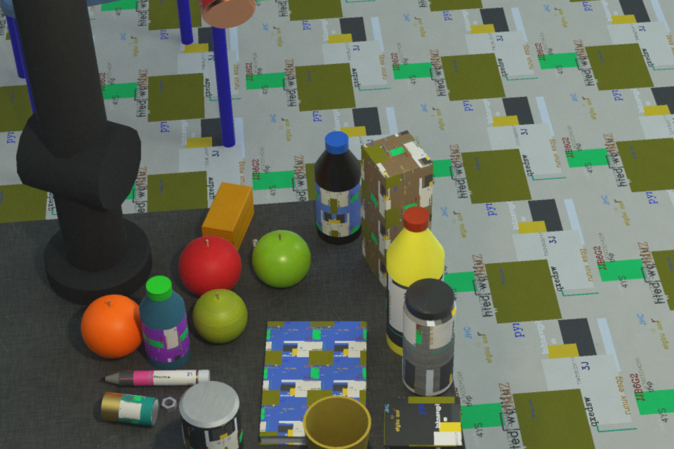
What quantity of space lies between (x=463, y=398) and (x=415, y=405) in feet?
3.320

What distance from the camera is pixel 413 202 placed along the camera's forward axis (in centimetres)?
188.7

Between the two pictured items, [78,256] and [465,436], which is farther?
[465,436]

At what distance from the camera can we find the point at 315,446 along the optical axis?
66.13 inches

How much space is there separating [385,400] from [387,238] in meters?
0.215

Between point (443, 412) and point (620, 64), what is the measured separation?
186.1 cm

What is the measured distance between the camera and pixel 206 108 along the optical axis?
3401mm

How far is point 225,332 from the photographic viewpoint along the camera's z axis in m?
1.876

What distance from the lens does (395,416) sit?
70.41 inches

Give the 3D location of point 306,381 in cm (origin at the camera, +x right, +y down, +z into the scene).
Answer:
(-3.6, 18.7, 184.4)

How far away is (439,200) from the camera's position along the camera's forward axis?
10.409ft

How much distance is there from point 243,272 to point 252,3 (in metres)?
0.376

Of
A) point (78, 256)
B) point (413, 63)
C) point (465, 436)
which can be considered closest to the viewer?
point (78, 256)

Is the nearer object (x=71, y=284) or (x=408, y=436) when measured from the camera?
(x=408, y=436)

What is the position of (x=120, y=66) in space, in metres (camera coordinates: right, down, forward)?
(-0.493, -0.359, 3.513)

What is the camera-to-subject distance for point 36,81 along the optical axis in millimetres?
1751

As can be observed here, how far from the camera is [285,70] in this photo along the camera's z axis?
3491 mm
